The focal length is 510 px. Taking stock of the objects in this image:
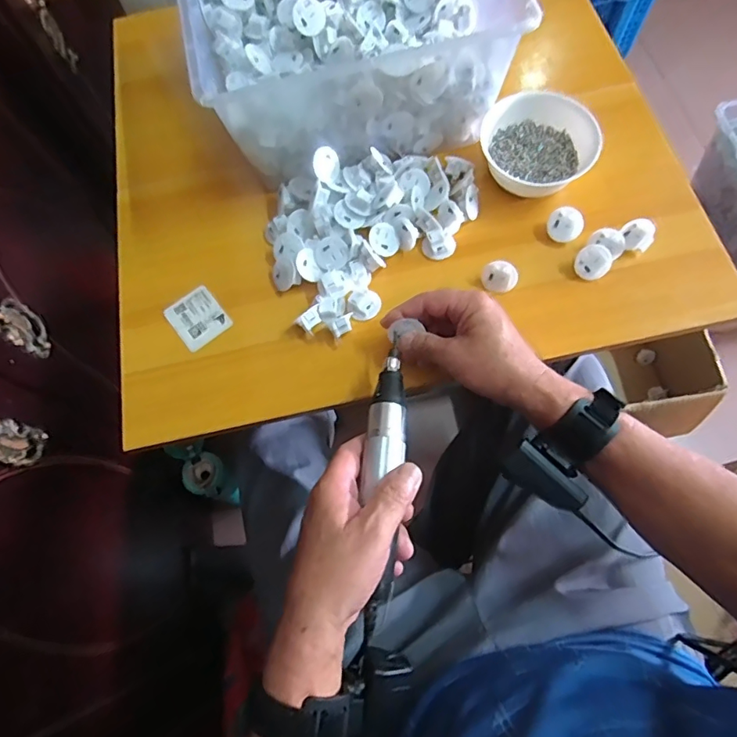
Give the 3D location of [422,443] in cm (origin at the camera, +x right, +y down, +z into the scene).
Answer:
(9.9, 14.0, 93.8)

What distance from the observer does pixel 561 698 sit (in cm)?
31.9

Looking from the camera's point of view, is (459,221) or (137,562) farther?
(137,562)

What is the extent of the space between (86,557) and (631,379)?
90.4 centimetres

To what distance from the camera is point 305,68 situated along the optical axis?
50.8cm

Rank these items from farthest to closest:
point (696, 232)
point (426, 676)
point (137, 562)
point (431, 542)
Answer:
point (431, 542), point (137, 562), point (696, 232), point (426, 676)

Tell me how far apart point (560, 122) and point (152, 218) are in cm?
44.9

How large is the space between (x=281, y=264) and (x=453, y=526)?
16.08 inches

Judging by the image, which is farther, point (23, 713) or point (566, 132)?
point (566, 132)

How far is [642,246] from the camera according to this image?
48.7cm

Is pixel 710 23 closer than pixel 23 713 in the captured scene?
No

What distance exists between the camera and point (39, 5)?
530 millimetres

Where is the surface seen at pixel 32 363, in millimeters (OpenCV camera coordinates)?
(-331, -5, 497)

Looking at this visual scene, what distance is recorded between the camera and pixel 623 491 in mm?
377

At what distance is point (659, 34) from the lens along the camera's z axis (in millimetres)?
1251

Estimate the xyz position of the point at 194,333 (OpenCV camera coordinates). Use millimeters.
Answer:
(-173, -35, 500)

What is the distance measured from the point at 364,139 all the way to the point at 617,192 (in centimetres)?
27.4

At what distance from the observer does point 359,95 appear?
0.46m

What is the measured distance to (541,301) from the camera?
0.50m

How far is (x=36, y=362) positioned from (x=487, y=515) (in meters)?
0.50

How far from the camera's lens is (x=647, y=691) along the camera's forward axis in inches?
12.80

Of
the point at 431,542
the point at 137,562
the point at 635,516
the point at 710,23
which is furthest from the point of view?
the point at 710,23

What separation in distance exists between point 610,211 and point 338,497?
421 mm
